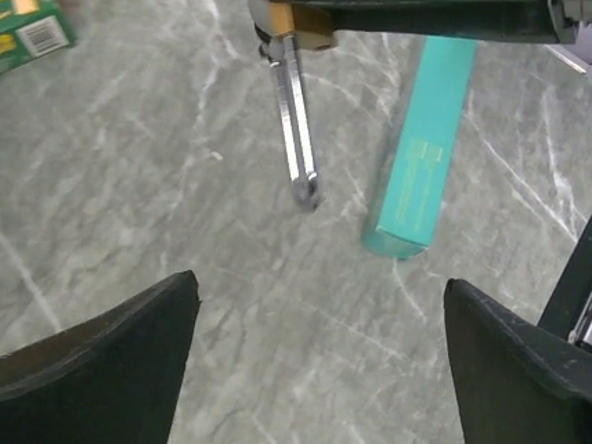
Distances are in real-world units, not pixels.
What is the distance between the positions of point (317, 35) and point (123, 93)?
290 mm

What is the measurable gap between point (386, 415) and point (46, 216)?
0.915ft

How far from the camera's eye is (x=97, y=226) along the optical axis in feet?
1.30

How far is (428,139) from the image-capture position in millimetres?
385

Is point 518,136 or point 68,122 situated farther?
point 518,136

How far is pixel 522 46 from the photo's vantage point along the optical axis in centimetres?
47.2

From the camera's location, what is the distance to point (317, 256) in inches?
15.96

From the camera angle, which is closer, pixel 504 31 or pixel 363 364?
pixel 504 31

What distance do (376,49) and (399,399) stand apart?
0.930 ft

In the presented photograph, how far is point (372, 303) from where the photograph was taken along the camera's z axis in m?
0.40

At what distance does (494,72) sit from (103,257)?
1.160 ft

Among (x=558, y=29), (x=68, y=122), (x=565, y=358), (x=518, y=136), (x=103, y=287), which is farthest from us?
(x=518, y=136)

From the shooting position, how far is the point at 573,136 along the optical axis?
454 mm

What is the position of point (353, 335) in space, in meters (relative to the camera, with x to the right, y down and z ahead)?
(0.042, 0.083, 0.393)

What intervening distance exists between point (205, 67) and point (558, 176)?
30.6 centimetres

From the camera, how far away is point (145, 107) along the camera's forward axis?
1.387 feet

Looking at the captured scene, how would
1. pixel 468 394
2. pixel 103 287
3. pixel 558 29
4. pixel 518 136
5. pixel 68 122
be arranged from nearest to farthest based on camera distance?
pixel 468 394 < pixel 558 29 < pixel 103 287 < pixel 68 122 < pixel 518 136

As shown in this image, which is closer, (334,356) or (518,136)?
(334,356)

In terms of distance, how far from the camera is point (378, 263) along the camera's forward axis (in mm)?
408

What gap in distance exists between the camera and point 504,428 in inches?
3.53

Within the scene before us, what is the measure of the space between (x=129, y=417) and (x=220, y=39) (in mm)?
386

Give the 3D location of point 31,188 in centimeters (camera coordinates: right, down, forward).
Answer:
(-18.7, -2.3, 39.9)

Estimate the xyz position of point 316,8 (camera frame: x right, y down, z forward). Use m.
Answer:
(0.006, -0.066, 0.168)
